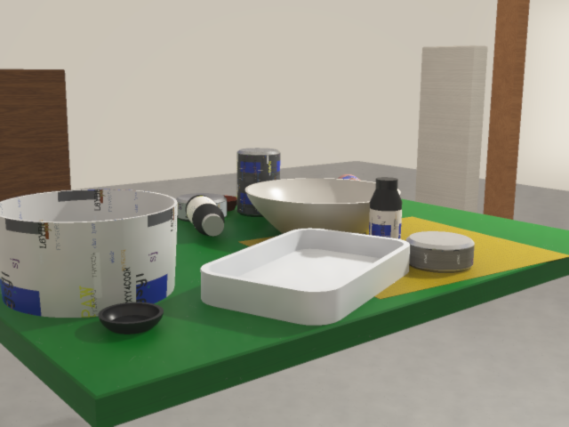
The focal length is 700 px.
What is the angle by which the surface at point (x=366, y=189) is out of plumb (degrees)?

31°

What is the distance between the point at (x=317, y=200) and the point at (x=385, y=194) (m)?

0.25 meters

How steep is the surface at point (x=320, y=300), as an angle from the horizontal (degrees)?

90°

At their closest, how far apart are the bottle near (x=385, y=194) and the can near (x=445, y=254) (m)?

0.03 meters

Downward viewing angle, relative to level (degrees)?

11°

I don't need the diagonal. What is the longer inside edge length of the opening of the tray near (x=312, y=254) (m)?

0.24 meters

